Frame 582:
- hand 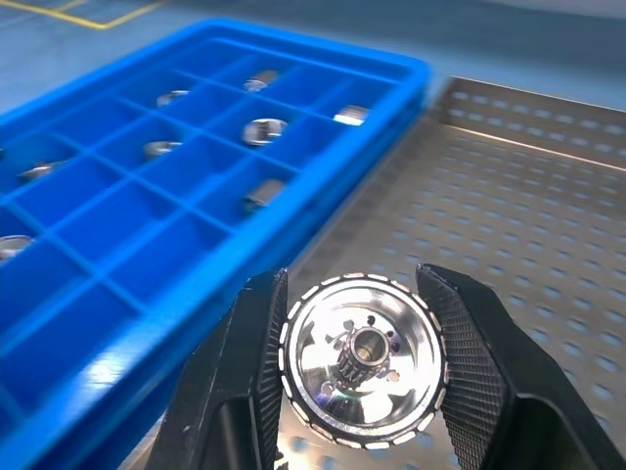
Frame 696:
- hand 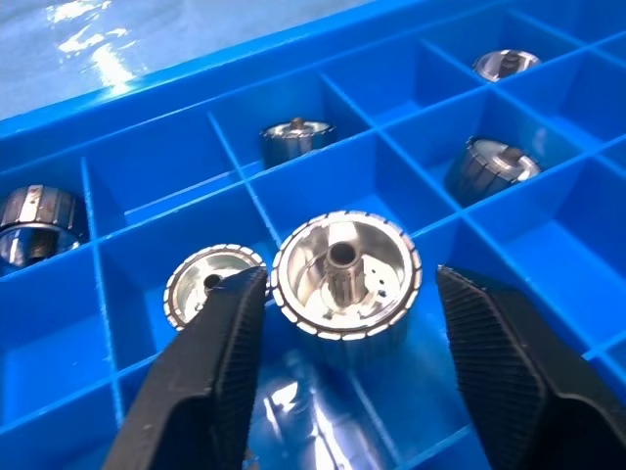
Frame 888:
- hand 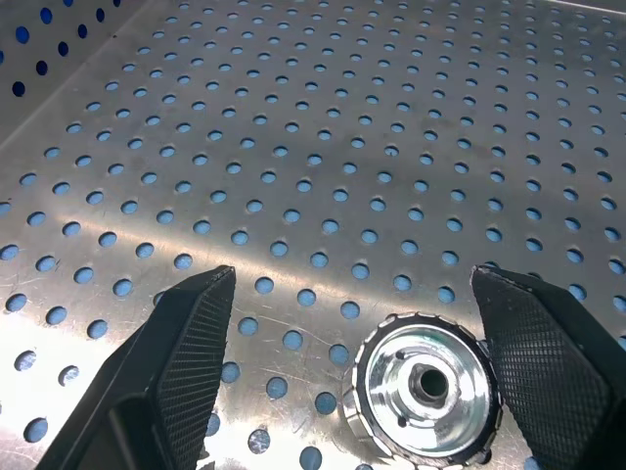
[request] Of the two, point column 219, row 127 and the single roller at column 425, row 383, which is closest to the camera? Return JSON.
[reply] {"result": "single roller at column 425, row 383"}
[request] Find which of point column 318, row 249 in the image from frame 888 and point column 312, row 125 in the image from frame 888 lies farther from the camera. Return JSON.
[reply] {"result": "point column 312, row 125 in the image from frame 888"}
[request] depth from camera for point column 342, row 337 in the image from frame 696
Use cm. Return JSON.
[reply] {"result_cm": 9.6}
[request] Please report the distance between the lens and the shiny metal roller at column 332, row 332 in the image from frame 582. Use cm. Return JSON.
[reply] {"result_cm": 8.7}
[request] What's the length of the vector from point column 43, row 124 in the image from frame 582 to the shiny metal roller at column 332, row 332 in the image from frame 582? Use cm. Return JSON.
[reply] {"result_cm": 29.6}
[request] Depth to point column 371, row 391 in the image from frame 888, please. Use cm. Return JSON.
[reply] {"result_cm": 12.0}
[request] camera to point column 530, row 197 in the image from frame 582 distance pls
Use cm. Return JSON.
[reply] {"result_cm": 27.0}
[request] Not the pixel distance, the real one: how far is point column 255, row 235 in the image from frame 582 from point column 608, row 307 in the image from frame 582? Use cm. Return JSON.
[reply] {"result_cm": 19.7}
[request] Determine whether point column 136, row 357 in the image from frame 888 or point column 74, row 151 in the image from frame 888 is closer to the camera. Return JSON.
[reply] {"result": "point column 136, row 357 in the image from frame 888"}
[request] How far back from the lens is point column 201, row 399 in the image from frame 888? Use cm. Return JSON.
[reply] {"result_cm": 7.3}
